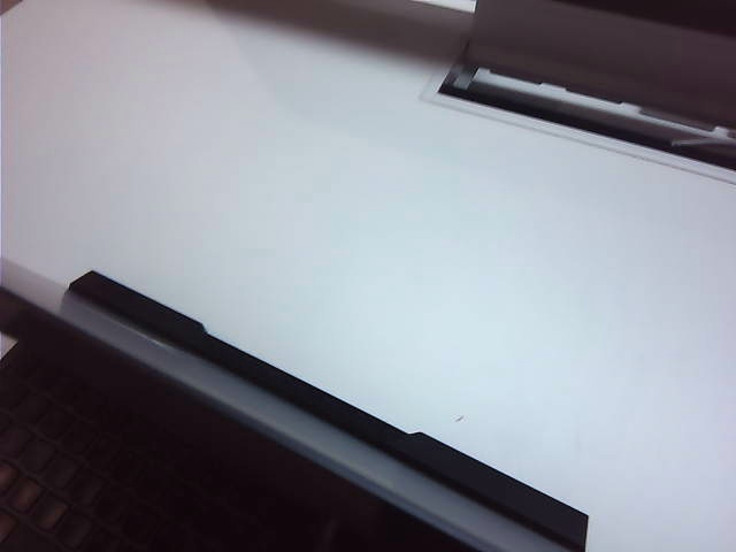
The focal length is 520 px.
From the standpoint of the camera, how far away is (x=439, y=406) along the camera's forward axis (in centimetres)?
33.1

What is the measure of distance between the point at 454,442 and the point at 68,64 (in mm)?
545

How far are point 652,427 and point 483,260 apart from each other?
154 mm

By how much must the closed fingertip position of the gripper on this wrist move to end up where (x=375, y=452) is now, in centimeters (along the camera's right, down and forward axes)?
(0.9, 6.5, 20.5)

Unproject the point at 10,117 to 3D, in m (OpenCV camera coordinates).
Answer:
(-0.352, -0.151, 0.506)

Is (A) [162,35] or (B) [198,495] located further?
(A) [162,35]

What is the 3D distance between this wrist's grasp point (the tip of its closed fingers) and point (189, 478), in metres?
0.226

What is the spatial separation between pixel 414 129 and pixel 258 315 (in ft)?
0.752

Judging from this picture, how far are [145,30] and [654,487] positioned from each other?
25.19 inches

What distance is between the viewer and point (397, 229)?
16.28 inches

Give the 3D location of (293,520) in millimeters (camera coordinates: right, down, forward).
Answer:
(-42, 128, 272)

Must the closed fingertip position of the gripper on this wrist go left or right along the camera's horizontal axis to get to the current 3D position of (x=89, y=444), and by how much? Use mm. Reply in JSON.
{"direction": "left", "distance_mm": 154}

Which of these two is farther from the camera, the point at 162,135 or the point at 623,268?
the point at 162,135

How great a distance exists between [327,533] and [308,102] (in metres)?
0.383

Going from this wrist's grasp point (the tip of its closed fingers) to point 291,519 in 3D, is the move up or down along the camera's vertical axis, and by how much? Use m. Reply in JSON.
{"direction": "down", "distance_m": 0.090}

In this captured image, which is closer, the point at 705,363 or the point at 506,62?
the point at 705,363

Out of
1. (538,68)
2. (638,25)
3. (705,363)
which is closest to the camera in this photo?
(705,363)

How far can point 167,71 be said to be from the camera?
0.541m

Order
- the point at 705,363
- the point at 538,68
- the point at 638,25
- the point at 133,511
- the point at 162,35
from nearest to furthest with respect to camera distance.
1. the point at 133,511
2. the point at 705,363
3. the point at 638,25
4. the point at 538,68
5. the point at 162,35

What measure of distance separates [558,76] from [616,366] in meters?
0.303

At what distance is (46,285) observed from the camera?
0.392 meters

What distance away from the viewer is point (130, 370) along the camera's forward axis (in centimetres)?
31.7

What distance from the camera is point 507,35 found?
0.506 metres

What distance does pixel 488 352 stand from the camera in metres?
0.351

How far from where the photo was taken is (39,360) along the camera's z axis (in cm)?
33.2

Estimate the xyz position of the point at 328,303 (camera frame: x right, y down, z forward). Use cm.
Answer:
(-3.3, 2.1, 37.6)

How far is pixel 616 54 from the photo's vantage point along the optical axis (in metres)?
0.479
